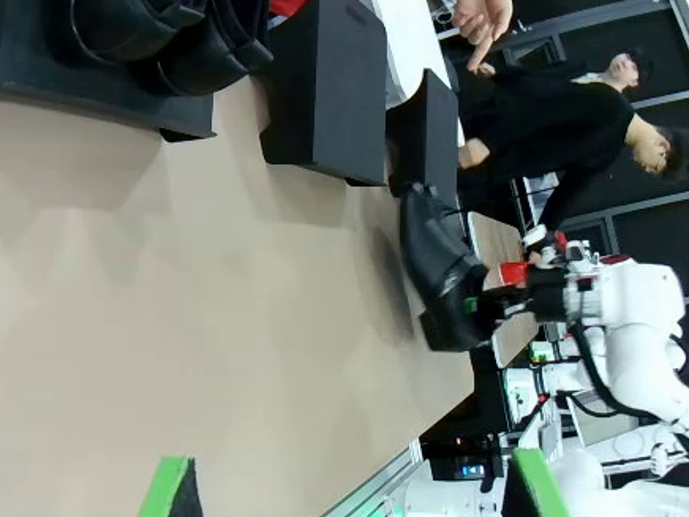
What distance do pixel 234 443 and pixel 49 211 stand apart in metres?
0.273

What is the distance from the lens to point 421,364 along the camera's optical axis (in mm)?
1116

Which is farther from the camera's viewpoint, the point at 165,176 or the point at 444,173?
the point at 444,173

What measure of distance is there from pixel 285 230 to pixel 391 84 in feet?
2.000

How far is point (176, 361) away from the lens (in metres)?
0.471

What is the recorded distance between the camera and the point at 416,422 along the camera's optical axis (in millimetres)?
1002

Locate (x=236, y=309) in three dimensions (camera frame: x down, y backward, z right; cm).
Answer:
(5.2, -58.7, -11.3)

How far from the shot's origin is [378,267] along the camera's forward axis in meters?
1.034

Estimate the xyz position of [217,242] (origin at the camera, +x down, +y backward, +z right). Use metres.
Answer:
(-0.018, -0.585, -0.132)

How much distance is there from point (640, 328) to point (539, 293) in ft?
0.508

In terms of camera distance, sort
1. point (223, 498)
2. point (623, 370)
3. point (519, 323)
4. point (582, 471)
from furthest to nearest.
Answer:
1. point (519, 323)
2. point (582, 471)
3. point (623, 370)
4. point (223, 498)

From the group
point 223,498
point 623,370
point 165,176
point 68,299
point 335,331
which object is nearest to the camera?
point 68,299

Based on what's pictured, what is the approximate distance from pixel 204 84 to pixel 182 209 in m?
0.181

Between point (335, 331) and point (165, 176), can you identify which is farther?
point (335, 331)

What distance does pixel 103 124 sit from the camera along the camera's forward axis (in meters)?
0.457

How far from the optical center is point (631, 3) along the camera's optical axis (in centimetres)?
442.0

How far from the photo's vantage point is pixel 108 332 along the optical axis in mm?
409

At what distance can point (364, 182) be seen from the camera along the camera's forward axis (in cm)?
77.0

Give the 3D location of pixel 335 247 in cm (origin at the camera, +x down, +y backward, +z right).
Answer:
(-1.7, -88.2, -1.3)

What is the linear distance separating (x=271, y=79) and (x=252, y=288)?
250 millimetres

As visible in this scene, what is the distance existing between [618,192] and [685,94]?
1.097 metres

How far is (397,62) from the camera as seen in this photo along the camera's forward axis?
126.0cm

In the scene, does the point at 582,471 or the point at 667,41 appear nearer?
the point at 582,471
